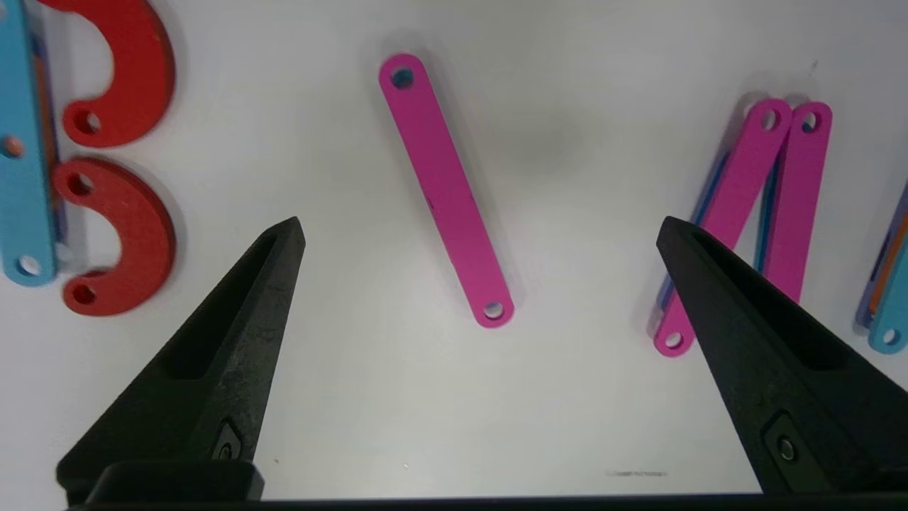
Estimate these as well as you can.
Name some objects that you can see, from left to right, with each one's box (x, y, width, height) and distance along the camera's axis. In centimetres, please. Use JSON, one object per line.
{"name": "red curved piece", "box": [40, 0, 135, 148], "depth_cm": 18.3}
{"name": "red curved piece", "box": [52, 158, 124, 158], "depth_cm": 19.7}
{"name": "magenta flat bar", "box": [379, 54, 135, 274], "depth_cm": 19.3}
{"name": "magenta flat bar", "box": [654, 99, 138, 258], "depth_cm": 20.5}
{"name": "magenta flat bar", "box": [763, 102, 70, 200], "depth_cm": 21.3}
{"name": "light blue flat bar", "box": [869, 243, 39, 111], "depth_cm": 24.3}

